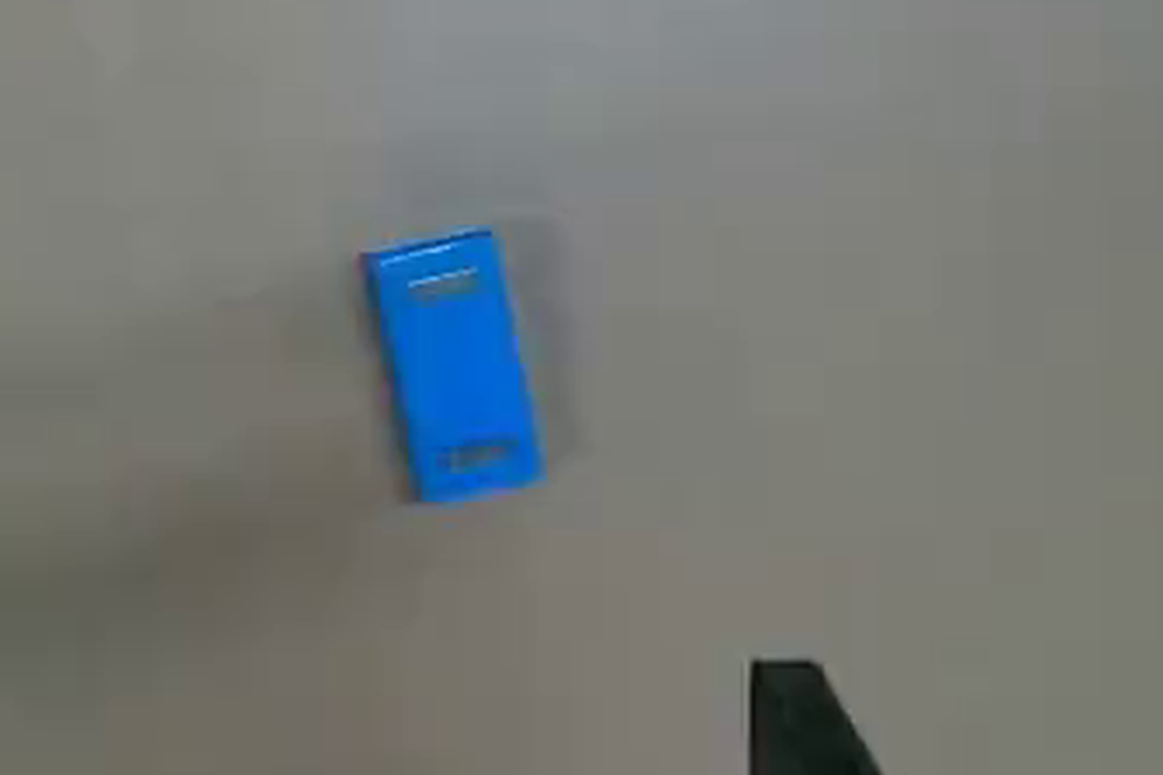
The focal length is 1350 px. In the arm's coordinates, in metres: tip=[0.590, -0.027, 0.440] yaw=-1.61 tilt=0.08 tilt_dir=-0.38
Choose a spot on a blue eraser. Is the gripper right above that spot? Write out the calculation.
Blue eraser: pixel (441, 285)
Where the gripper would land: (397, 300)
Gap right in the image ≈ 0.018 m
Gap up in the image ≈ 0.006 m
Image right, in the arm's axes = (cos(yaw), sin(yaw)) = (cos(-1.61), sin(-1.61)) = (-0.039, -0.999)
Image up, in the arm's axes = (-sin(yaw), cos(yaw)) = (0.999, -0.039)
Move = gap right × image right + gap up × image up = 0.018 × (-0.039, -0.999) + 0.006 × (0.999, -0.039) = (0.005, -0.018) m
New position = tip + move = (0.590, -0.027) + (0.005, -0.018) = (0.595, -0.045) m
Distance to move = √(0.005² + (-0.018)²) = 0.019 m
Lined up (within 0.02 m)? 0.019 < 0.02, so yes
